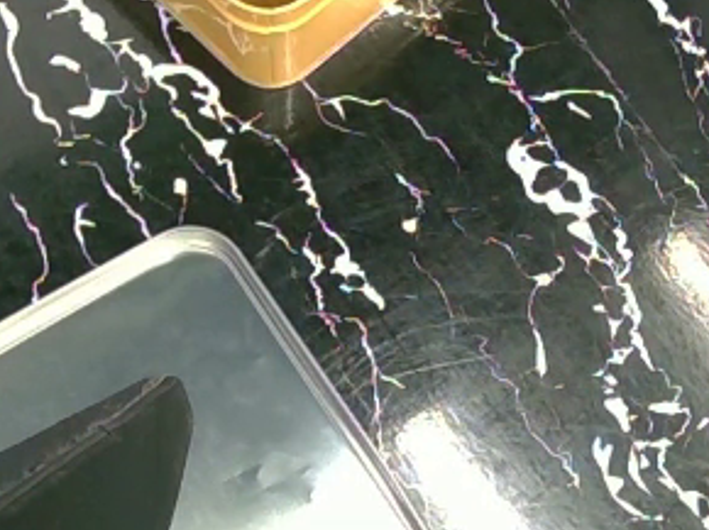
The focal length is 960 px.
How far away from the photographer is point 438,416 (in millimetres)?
360

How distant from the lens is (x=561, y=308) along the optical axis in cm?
37.5

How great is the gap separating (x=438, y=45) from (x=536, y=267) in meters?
0.10

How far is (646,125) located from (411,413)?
0.16 meters

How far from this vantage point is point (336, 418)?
357 mm

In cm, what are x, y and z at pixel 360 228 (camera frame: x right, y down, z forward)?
(0.3, -1.4, 37.9)

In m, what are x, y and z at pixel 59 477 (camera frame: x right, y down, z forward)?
(-0.031, 0.023, 0.106)

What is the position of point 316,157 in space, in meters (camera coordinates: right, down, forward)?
(-0.014, -0.043, 0.386)

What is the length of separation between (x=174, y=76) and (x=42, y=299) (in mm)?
101

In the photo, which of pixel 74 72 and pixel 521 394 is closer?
pixel 521 394

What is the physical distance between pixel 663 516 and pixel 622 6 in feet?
0.73

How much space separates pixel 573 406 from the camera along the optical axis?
0.36 metres

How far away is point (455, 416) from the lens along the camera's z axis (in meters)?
0.36

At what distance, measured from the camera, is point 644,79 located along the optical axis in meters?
0.41

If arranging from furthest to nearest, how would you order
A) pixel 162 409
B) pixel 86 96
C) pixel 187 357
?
pixel 86 96 > pixel 187 357 > pixel 162 409

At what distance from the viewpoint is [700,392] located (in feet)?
1.21

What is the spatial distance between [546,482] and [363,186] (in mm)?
136

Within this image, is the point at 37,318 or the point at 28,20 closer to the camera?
the point at 37,318

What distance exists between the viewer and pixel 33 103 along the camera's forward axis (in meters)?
0.39

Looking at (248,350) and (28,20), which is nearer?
(248,350)

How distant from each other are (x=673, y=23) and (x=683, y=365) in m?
0.16

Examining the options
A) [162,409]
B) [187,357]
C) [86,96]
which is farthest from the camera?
[86,96]

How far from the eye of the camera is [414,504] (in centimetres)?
35.1
